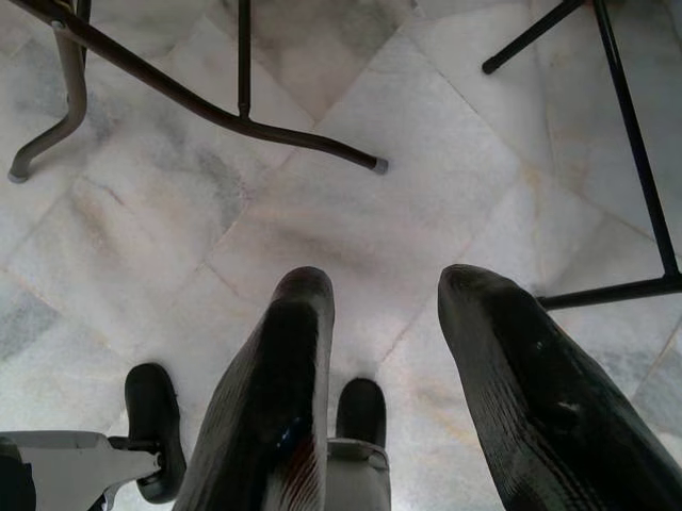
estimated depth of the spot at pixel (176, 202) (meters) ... 0.722
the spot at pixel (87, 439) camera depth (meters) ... 0.433
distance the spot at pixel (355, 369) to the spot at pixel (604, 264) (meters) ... 0.426
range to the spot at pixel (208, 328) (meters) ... 0.676
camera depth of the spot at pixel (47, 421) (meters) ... 0.659
